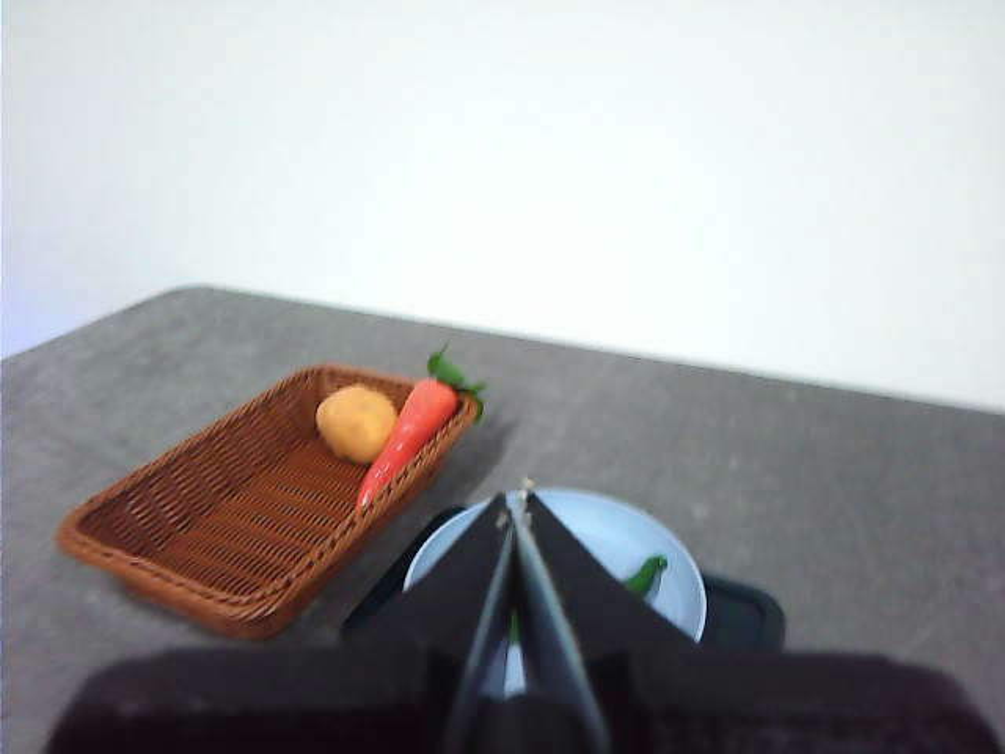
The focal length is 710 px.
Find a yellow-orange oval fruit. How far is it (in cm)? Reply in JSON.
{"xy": [357, 417], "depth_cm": 59.3}
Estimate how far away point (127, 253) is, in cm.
106.8
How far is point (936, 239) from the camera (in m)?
0.663
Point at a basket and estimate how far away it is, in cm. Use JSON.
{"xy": [231, 527], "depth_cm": 54.9}
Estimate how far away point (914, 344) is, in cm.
71.4
